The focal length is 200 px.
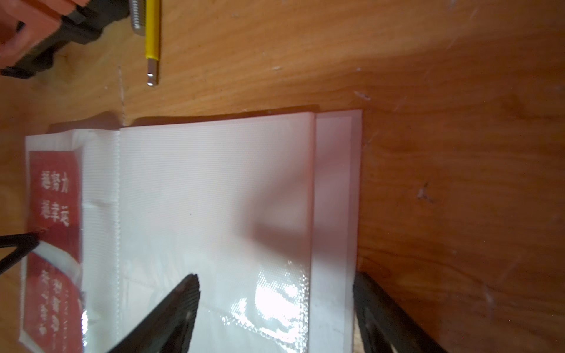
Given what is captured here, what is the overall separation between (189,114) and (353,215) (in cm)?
12.7

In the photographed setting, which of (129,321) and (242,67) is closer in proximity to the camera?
(242,67)

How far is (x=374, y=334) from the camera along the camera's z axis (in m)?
0.082

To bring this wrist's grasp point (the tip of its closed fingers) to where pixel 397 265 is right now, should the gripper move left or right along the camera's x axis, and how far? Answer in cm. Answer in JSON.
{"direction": "right", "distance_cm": 5.4}

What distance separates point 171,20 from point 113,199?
0.502ft

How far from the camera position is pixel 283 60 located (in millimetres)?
113

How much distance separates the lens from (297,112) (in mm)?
109

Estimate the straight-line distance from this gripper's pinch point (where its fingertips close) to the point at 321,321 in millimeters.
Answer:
33

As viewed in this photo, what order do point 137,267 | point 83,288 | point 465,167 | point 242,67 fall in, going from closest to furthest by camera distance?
point 465,167
point 242,67
point 137,267
point 83,288

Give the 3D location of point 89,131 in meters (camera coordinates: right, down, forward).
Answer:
(-0.170, -0.036, 0.179)

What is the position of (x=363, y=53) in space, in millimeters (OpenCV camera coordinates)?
(41, -54, 95)

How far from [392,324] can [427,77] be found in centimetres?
9.1

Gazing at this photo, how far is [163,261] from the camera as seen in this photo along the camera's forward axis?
0.507 feet

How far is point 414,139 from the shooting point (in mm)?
86

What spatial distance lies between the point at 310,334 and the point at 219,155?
0.364ft

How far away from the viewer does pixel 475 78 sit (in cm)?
7.7

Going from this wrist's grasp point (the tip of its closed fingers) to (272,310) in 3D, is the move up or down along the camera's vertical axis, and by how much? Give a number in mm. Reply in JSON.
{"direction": "down", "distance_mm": 25}

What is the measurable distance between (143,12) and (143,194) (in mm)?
137

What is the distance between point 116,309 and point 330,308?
20.0cm

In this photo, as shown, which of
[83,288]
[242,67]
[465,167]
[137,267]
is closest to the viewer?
[465,167]

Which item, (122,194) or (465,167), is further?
(122,194)

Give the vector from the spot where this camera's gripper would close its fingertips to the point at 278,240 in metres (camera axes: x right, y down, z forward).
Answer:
(0.000, -0.014, 0.020)

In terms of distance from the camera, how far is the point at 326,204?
0.103 metres

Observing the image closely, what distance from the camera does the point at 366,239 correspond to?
0.095m

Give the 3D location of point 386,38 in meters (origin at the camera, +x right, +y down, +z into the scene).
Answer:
(0.050, -0.058, 0.091)

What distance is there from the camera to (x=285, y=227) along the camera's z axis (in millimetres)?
114

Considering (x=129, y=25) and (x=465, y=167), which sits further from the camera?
(x=129, y=25)
